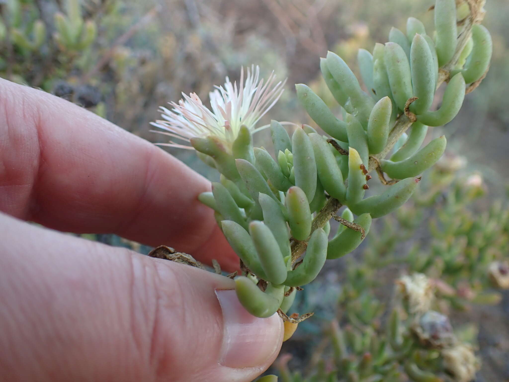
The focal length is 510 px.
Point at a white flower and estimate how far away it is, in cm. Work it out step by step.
Position in the image: (222, 110)
Edges: (157, 131), (284, 84)
Span in pixels = sqrt((284 - 157)**2 + (131 - 84)**2) = 135 px
Real span ~ 2.9 cm
Depth = focal length * real span / span in pixels = 510 * 2.9 / 135 = 11.0 cm
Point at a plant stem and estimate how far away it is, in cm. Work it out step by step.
Position in the image: (391, 140)
Edges: (293, 262), (476, 9)
Span in pixels = sqrt((476 - 293)**2 + (262 - 9)**2) = 312 px
Real span ~ 6.4 cm
Depth = focal length * real span / span in pixels = 510 * 6.4 / 312 = 10.5 cm
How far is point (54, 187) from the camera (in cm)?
14.2
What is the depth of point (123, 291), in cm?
8.8
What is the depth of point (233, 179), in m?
0.11
